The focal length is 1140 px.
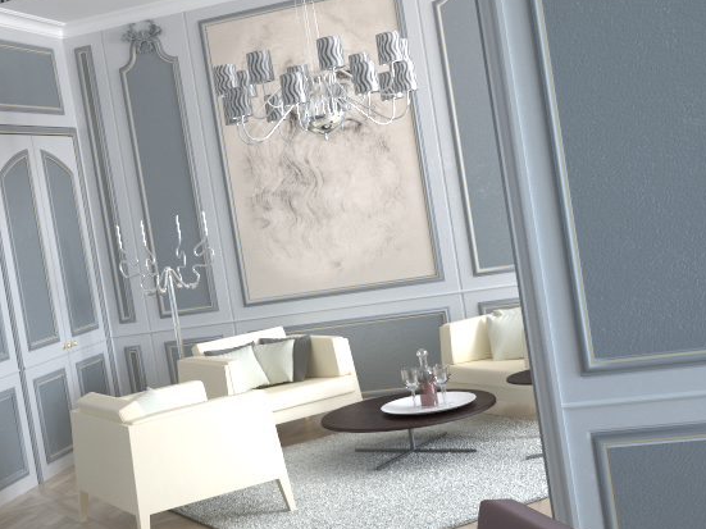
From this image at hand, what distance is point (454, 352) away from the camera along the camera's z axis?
6.30m

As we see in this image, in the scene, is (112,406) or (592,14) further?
(112,406)

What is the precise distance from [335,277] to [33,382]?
1.95 meters

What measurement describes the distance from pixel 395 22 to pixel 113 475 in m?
3.37

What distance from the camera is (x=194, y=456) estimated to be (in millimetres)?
4764

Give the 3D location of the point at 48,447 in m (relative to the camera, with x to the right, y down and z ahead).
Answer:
(-1.76, 1.06, 6.45)

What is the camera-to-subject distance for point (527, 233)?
322 centimetres

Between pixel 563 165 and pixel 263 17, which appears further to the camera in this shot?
pixel 263 17

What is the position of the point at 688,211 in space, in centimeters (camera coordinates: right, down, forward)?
(88, -14, 311)

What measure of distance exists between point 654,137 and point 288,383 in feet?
12.5

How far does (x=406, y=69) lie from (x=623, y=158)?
2.47m

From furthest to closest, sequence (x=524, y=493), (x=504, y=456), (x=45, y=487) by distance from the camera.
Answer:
(x=45, y=487)
(x=504, y=456)
(x=524, y=493)

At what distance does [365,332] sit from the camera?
7092mm

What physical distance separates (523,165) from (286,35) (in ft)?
13.5

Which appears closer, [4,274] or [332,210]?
[4,274]

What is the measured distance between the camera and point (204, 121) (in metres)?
7.20

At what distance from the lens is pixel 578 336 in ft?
10.5

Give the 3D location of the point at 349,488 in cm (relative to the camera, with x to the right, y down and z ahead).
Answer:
(-2, 103, 522)

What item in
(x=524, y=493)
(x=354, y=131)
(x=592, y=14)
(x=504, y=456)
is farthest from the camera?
(x=354, y=131)

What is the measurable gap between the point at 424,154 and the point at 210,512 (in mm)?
2745

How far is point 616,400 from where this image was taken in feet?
10.5

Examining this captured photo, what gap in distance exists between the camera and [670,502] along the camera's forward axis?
3.19m

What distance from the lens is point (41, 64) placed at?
703 cm
